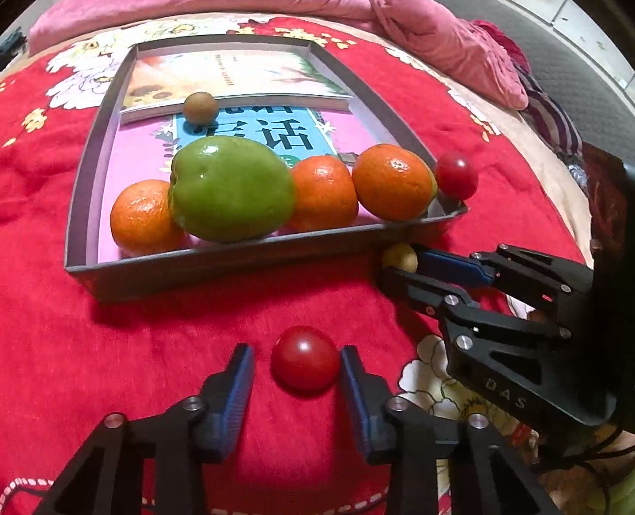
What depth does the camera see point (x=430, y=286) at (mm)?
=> I'd say 131 mm.
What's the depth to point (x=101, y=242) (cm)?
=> Approximately 10.7 cm.
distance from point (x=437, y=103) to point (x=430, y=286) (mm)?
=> Approximately 322 mm.
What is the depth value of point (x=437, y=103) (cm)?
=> That's 31.7 cm.
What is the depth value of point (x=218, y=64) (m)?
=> Its depth is about 0.216 m.
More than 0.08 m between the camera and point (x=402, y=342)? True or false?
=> true
